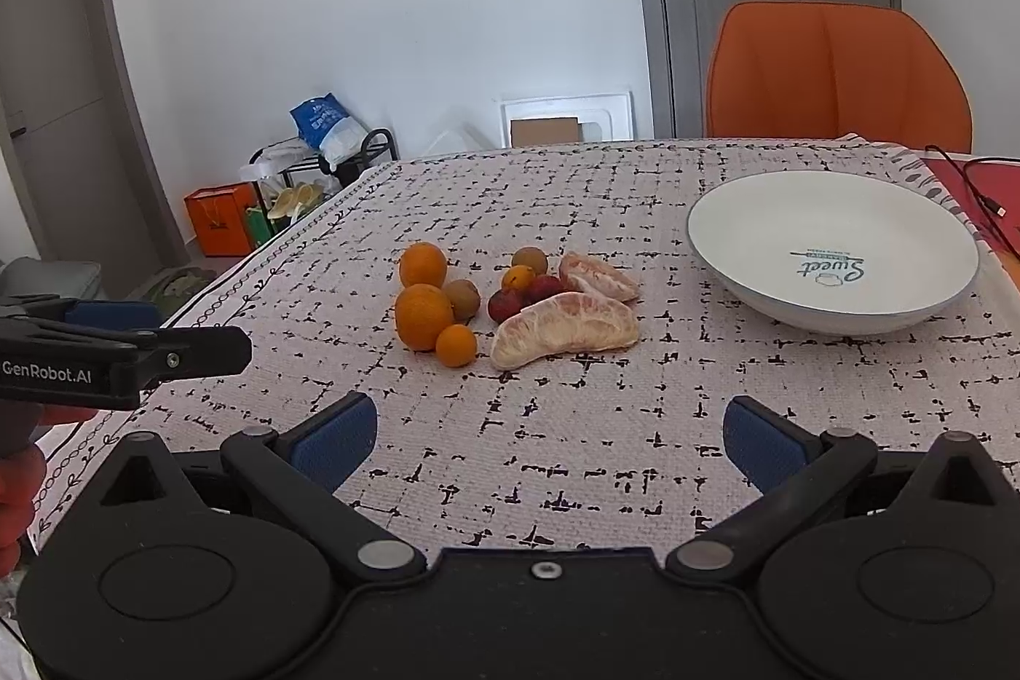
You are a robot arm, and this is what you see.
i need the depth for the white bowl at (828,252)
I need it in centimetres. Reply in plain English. The distance from the camera to the white bowl at (828,252) is 35.4 centimetres.
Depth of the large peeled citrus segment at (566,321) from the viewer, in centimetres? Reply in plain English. The large peeled citrus segment at (566,321) sits 31.5 centimetres from the camera.
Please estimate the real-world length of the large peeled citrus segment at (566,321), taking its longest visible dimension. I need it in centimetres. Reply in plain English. The estimated length of the large peeled citrus segment at (566,321) is 8.1 centimetres.
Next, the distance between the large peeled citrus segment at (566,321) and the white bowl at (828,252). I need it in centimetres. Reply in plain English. distance from the large peeled citrus segment at (566,321) to the white bowl at (828,252) is roughly 20.0 centimetres
